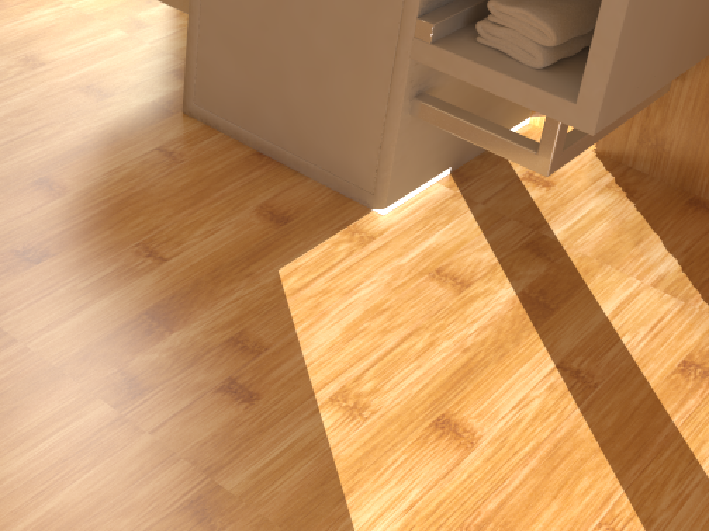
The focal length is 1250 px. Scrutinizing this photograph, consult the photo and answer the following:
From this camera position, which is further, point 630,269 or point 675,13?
point 630,269

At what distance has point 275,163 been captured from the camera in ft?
7.43

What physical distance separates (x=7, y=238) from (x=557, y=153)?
0.88m

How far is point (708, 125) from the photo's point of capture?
7.51ft

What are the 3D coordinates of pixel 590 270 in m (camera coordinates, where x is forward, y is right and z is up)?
(2.11, 0.39, -0.01)

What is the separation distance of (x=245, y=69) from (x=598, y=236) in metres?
0.69

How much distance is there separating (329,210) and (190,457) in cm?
65

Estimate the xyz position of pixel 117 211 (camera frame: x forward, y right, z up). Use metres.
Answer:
(2.08, -0.40, 0.09)

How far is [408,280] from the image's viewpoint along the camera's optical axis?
2.02 metres

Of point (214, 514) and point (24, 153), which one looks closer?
point (214, 514)

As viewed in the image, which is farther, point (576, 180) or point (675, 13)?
point (576, 180)

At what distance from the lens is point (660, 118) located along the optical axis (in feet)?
7.67

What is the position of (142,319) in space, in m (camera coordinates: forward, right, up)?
(1.85, -0.32, -0.08)

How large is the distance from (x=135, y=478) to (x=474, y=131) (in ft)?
2.61

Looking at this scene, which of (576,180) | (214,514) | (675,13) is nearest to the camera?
(214,514)

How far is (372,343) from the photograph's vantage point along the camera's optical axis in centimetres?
188

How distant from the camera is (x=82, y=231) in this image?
6.61 ft

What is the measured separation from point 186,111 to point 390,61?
52 cm

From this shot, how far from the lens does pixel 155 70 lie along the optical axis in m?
2.50

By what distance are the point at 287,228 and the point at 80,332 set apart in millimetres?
439

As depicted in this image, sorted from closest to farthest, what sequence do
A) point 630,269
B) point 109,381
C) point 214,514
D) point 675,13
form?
point 214,514 → point 109,381 → point 675,13 → point 630,269

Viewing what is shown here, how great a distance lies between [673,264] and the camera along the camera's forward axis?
216 cm

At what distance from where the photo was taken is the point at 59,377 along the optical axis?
1726 mm
